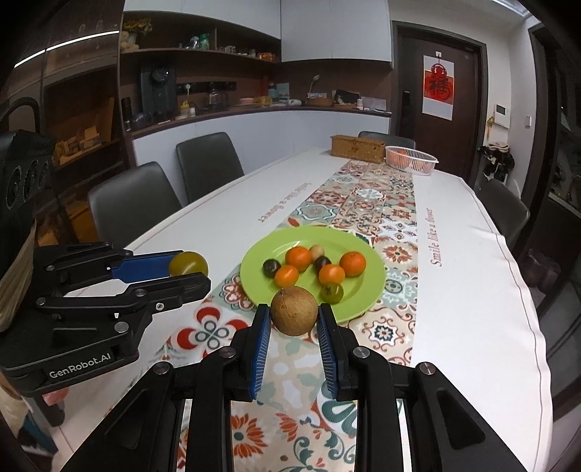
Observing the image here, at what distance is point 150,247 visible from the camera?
426 millimetres

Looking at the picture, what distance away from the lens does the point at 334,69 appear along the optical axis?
65.24 inches

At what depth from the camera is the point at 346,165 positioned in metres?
0.878

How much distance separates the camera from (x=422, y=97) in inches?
62.57

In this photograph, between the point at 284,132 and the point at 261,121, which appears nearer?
the point at 261,121

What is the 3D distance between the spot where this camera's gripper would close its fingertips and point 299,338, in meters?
0.148

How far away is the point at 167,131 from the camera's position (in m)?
0.865

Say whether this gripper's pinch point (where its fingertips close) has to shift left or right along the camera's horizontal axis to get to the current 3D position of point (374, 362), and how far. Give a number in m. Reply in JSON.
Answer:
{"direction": "right", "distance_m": 0.028}

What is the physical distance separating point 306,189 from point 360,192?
0.537 feet

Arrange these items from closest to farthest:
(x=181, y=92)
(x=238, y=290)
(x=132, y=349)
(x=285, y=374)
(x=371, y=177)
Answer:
(x=132, y=349) < (x=285, y=374) < (x=238, y=290) < (x=371, y=177) < (x=181, y=92)

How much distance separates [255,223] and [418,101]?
2.287 m

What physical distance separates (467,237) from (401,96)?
2059 millimetres

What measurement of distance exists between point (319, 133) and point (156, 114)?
1.426m

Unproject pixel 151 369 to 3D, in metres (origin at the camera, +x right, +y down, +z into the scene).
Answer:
(-0.051, 0.043, 0.060)

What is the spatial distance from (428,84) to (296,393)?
2.596 metres

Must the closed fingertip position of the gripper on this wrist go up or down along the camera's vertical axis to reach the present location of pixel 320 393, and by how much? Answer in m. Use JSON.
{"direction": "down", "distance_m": 0.114}

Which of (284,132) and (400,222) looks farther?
(284,132)

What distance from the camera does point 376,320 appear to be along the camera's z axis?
0.906ft

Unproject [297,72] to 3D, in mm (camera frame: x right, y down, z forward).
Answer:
(41, -1870, 1812)

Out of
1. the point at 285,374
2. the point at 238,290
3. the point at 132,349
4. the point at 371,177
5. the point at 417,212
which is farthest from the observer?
the point at 371,177

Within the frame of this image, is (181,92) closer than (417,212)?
No

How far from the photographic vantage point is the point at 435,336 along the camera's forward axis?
0.796 ft

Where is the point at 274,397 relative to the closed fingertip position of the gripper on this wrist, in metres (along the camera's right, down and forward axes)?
(-0.022, 0.118, 0.069)

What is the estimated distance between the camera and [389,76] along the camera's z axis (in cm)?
149.4

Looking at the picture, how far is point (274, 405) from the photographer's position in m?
0.190

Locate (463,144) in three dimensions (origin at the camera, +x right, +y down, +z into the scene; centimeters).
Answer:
(176.6, -110.0, 163.2)

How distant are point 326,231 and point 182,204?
3.158ft
